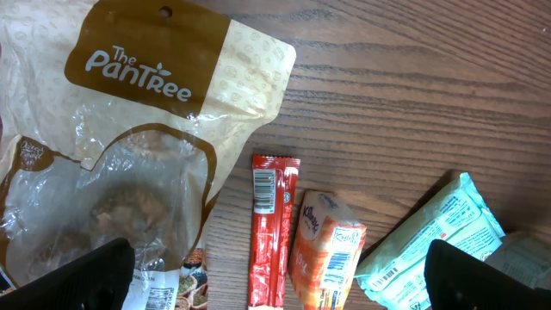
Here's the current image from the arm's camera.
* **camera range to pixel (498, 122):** 24cm
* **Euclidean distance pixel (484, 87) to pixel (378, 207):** 13cm
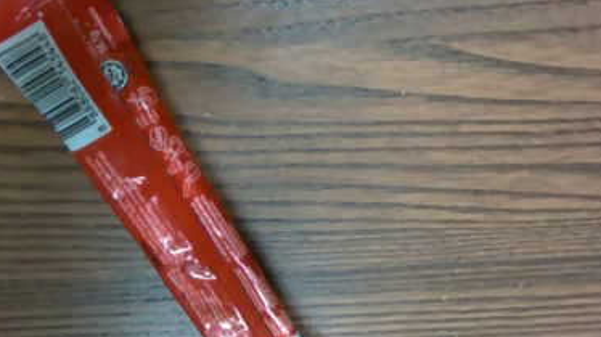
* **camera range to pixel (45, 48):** 13cm
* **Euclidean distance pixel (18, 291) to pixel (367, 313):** 11cm
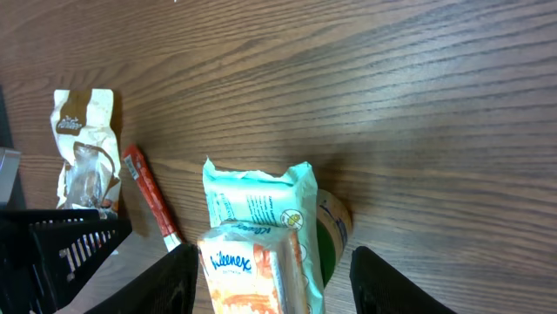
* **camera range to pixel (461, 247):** 22cm
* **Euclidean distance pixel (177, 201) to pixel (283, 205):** 23cm
